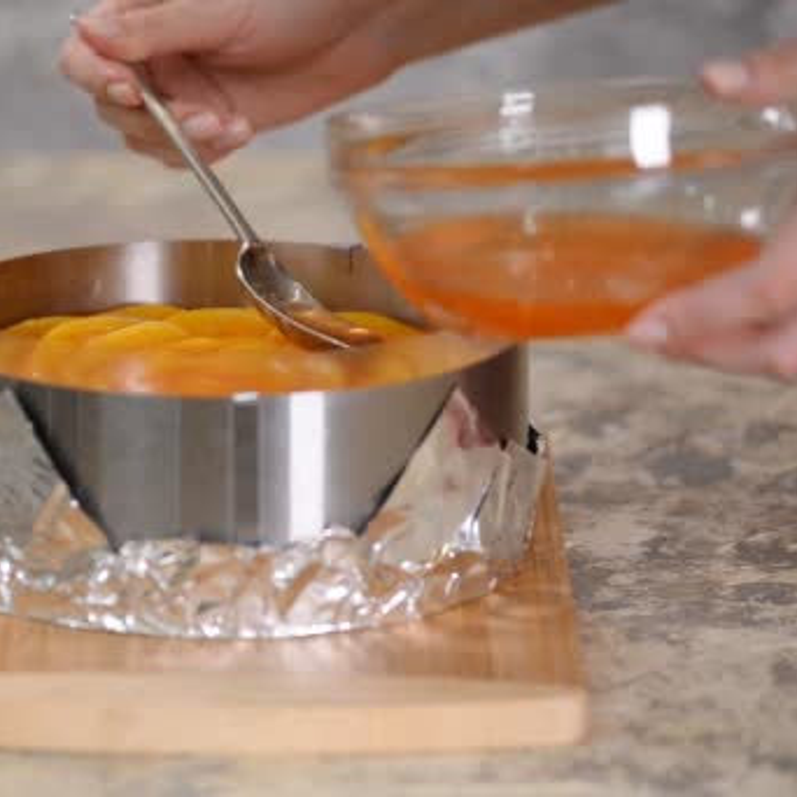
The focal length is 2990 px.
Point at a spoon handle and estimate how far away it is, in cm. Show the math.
Location: (196, 164)
Endpoints: (136, 68), (255, 245)
Size in pixels = √((255 - 136)² + (245 - 68)²) = 213 px
True size ≈ 7.3 cm
Depth = focal length · true size / size in pixels = 2990 · 7.3 / 213 = 102.5 cm
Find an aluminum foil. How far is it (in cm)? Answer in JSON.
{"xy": [196, 583], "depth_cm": 91.0}
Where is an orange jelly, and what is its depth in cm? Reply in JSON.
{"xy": [203, 353], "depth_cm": 94.5}
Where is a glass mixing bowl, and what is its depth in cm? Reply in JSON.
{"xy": [569, 196], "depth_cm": 86.9}
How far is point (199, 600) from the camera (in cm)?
91.2
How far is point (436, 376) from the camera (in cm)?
92.1
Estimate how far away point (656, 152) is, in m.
0.865
